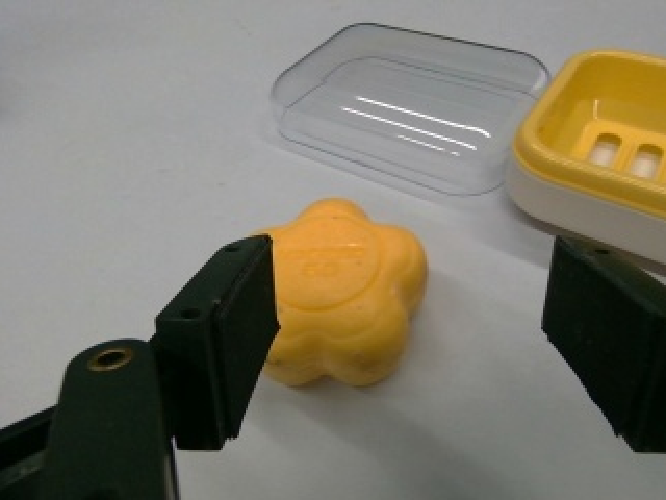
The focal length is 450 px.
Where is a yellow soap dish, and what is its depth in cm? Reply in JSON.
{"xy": [664, 144], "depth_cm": 19.7}
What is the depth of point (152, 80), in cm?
29.4
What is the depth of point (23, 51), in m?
0.343
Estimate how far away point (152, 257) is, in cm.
19.2
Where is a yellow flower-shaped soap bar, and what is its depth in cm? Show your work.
Location: (348, 261)
Edges: (344, 383), (347, 201)
Apparent size = sqrt((347 - 344)^2 + (383 - 201)^2) = 182 px
Physical size ≈ 6.0 cm
Depth = focal length * physical size / apparent size = 450 * 6.0 / 182 = 14.8 cm
